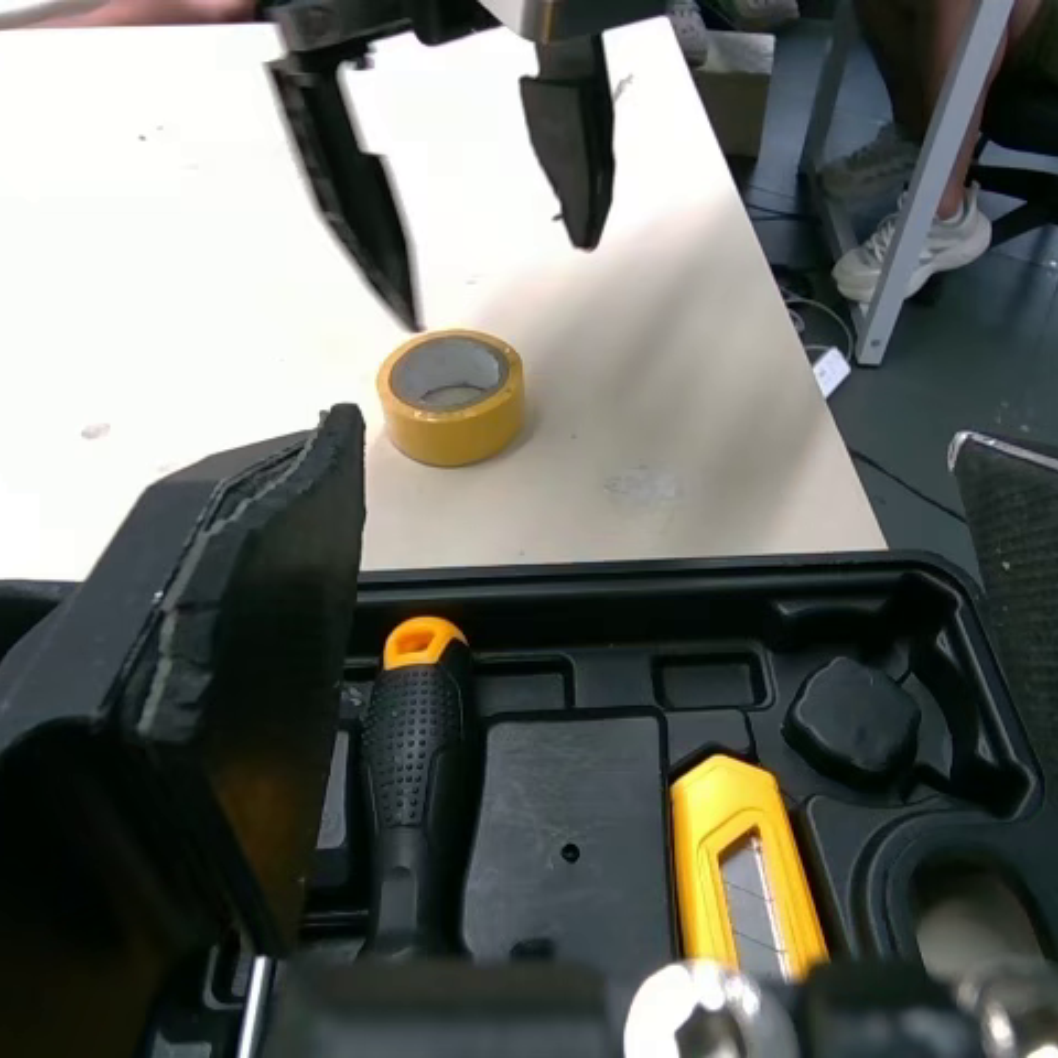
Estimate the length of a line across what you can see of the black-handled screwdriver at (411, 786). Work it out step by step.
Actual size ≈ 2.5 cm
Edge pixels: (366, 786), (479, 786)
Size in the image = 479 - 366 = 113 px
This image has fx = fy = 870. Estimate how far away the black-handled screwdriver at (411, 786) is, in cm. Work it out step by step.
Depth = focal length · actual size / size in the image = 870 · 2.5 / 113 = 19.2 cm
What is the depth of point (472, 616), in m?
0.23
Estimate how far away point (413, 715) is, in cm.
20.2
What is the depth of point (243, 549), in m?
0.06
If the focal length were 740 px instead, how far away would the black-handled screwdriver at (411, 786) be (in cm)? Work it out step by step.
Depth = focal length · actual size / size in the image = 740 · 2.5 / 113 = 16.4 cm
